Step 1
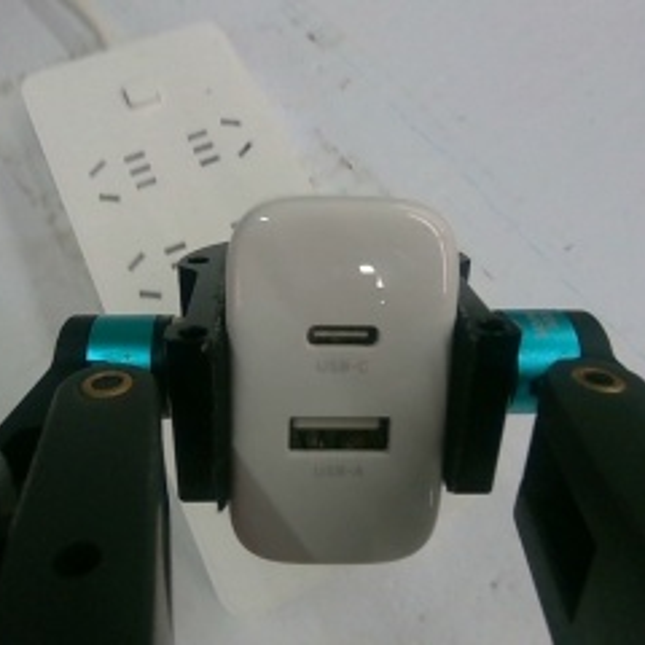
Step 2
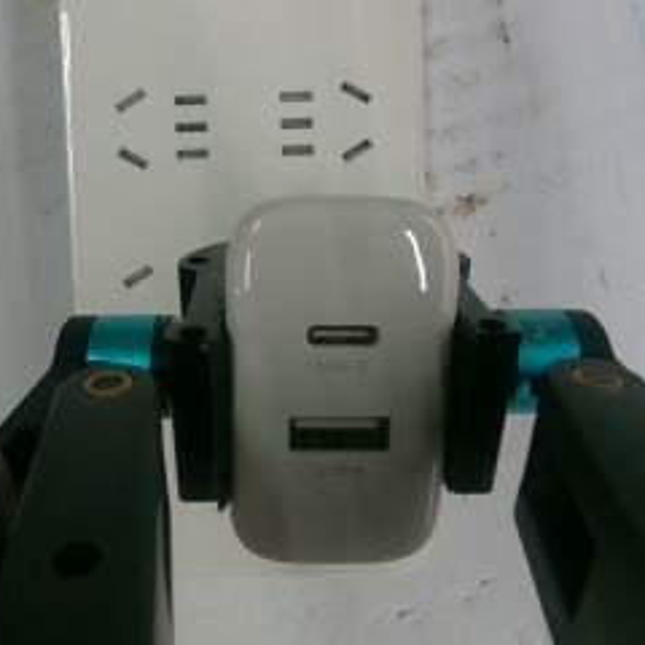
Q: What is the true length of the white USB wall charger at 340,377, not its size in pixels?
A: The actual length of the white USB wall charger at 340,377 is close to 6.0cm.
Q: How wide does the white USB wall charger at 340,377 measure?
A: The breadth of the white USB wall charger at 340,377 is about 3.4cm.
